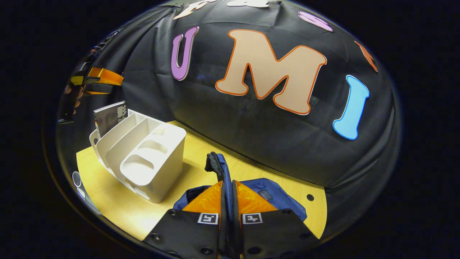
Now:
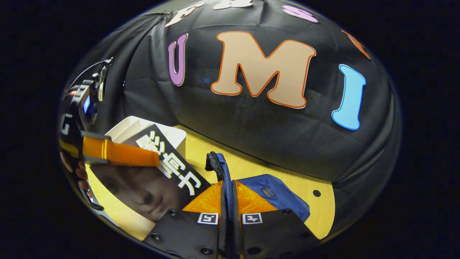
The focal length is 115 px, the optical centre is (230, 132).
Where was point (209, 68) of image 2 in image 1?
[215, 65]
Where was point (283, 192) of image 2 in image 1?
[280, 195]
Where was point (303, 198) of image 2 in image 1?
[298, 201]
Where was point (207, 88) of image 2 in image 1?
[211, 85]
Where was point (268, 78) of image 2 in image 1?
[277, 81]
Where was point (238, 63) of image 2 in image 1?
[248, 63]
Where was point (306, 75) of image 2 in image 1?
[314, 83]
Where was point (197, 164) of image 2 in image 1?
[193, 164]
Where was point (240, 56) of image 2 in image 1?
[250, 56]
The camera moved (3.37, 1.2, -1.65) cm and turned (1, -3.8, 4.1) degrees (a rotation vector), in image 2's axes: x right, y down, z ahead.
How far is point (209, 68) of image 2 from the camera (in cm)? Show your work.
Match in image 1: (215, 65)
Lens distortion: too large to triangulate
Depth by eye ~ 40.0 cm
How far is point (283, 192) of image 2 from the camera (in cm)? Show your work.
Match in image 1: (280, 195)
Lens distortion: too large to triangulate
Depth by eye ~ 33.5 cm
